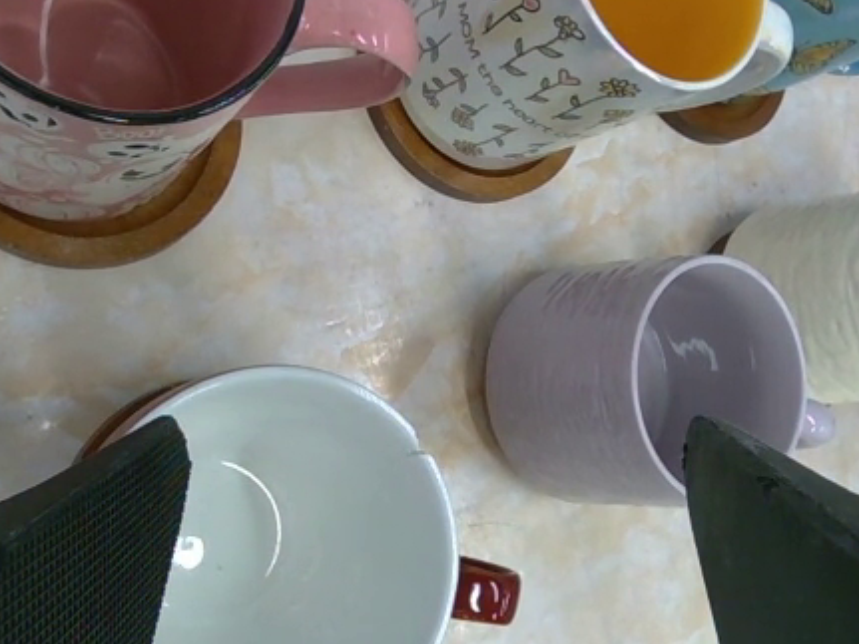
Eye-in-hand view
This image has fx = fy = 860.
1. Which of these is nearer to the robot's fingertips: the pink cup at <84, 10> or the red cup at <274, 629>?
The red cup
